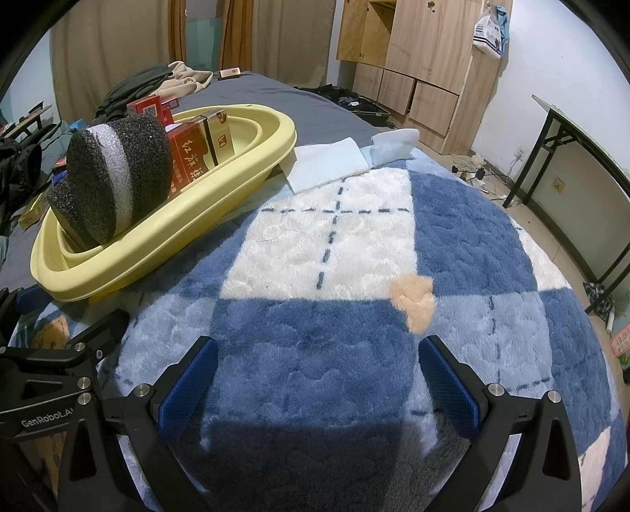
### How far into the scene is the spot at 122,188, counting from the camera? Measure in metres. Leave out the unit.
0.102

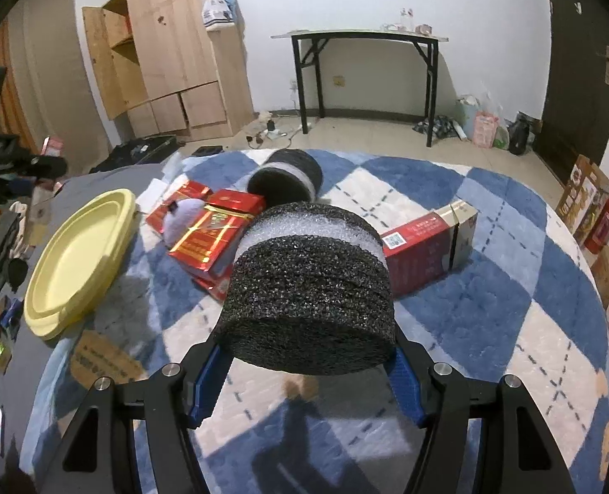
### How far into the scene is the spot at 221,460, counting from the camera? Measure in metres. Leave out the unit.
0.147

